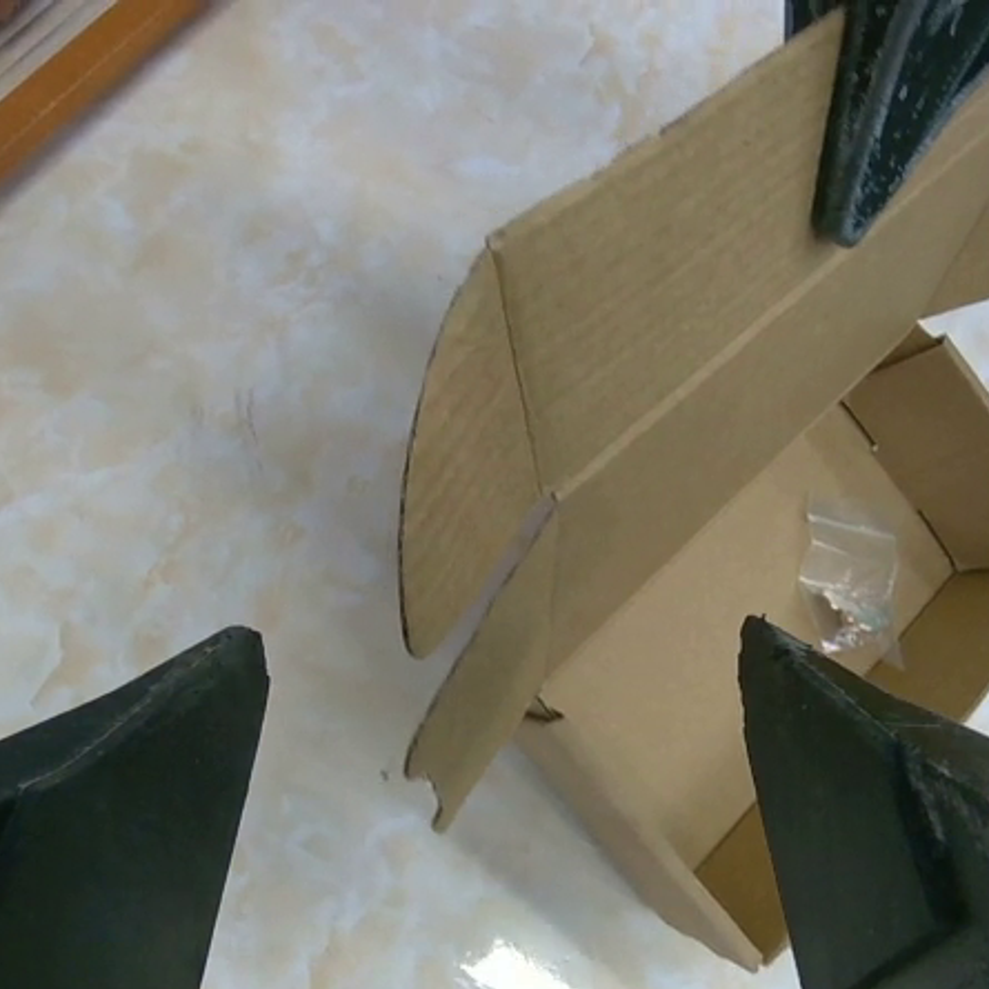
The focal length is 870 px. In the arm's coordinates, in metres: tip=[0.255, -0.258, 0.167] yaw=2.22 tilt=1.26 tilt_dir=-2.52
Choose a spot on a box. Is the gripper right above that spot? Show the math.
Box: pixel (723, 667)
Where the gripper would land: (496, 648)
Offset right in the picture ≈ 0.090 m
Offset up in the picture ≈ 0.033 m (measured parallel to the ground, though from here the point appears below the landing spot)
Picture right, in the arm's axes = (cos(yaw), sin(yaw)) = (cos(2.22), sin(2.22)) = (-0.605, 0.797)
Picture up, in the arm's axes = (-sin(yaw), cos(yaw)) = (-0.797, -0.605)
Move = offset right * picture right + offset up * picture up = 0.090 * (-0.605, 0.797) + 0.033 * (-0.797, -0.605) = (-0.081, 0.052) m
Target = tip + move = (0.255, -0.258) + (-0.081, 0.052) = (0.174, -0.206) m
Length of the move = sqrt((-0.081)^2 + 0.052^2) = 0.096 m
Lined up (within 0.02 m)? 0.096 >= 0.02, so no
